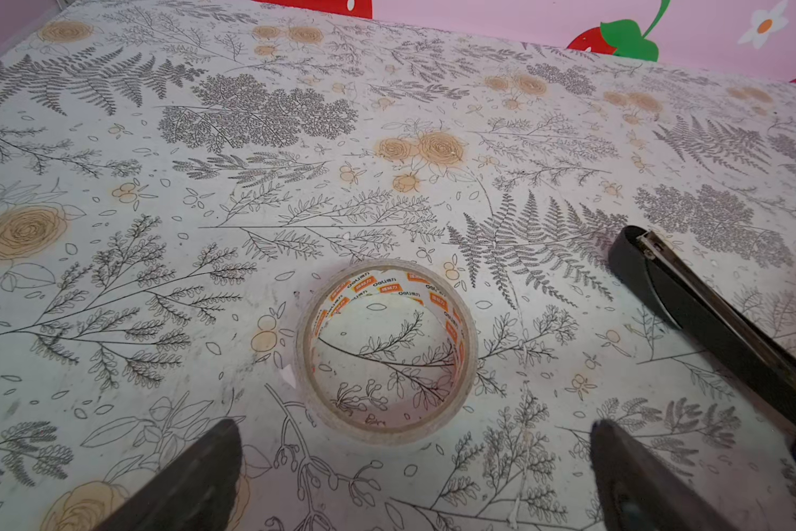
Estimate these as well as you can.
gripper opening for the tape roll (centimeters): 8.7
